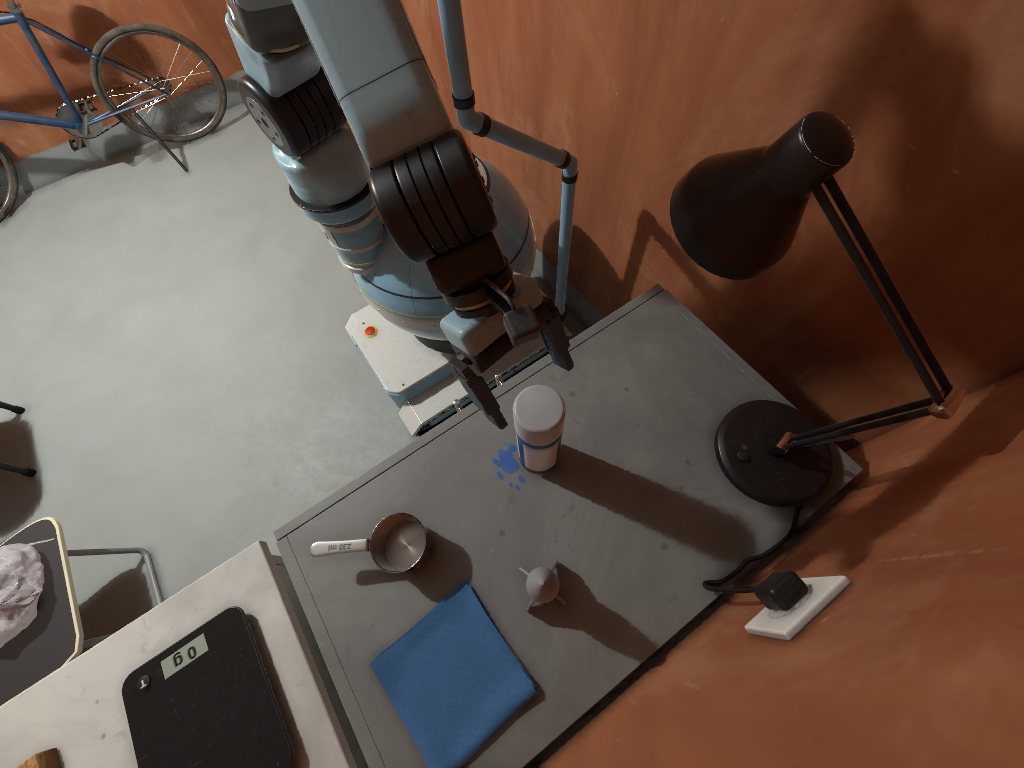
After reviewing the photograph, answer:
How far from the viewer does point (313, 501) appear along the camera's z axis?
1.478m

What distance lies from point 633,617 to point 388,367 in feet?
3.593

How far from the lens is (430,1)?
138.5 centimetres

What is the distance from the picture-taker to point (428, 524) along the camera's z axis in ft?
2.185

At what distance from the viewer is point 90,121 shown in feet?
6.767

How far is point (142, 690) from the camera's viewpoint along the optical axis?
57.4 centimetres

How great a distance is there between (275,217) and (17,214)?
1.365 meters

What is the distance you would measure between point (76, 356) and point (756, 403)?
8.037 ft

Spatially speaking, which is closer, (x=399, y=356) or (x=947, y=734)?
(x=947, y=734)

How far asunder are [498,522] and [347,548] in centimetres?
21.7

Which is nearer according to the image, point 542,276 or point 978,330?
point 978,330

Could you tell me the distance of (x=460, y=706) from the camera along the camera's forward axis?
0.561 metres

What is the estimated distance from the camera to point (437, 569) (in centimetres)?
63.8

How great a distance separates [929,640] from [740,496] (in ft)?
1.322

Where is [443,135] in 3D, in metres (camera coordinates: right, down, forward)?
(-0.051, -0.186, 0.326)

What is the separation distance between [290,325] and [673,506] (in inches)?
66.33

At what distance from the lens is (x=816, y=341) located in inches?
34.04

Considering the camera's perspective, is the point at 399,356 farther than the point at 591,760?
Yes

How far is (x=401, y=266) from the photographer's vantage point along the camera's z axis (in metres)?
1.046

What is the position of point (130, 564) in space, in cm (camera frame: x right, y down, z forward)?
(-124.6, 58.9, 142.1)

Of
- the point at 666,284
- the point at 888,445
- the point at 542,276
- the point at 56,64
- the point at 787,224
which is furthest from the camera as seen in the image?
the point at 56,64

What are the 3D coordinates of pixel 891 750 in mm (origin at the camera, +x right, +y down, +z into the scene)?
(189, 183, 217)

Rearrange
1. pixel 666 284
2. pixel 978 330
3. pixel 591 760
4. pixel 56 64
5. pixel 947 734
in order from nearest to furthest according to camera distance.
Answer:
pixel 947 734 < pixel 591 760 < pixel 978 330 < pixel 666 284 < pixel 56 64
